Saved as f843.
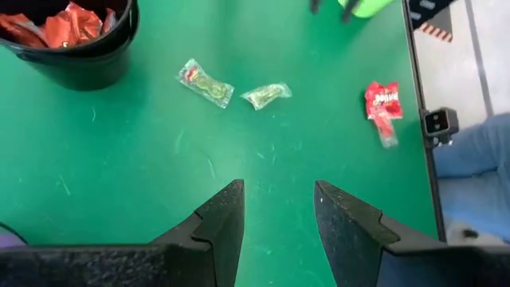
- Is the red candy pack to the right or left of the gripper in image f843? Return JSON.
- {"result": "right"}
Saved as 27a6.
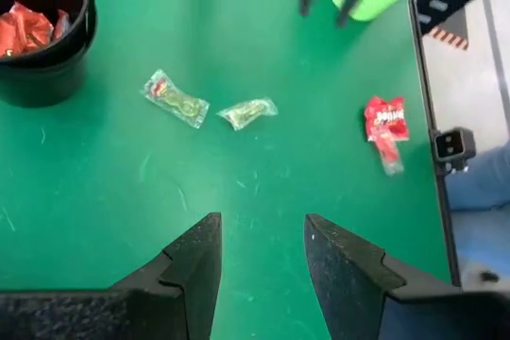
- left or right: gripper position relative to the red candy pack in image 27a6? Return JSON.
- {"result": "left"}
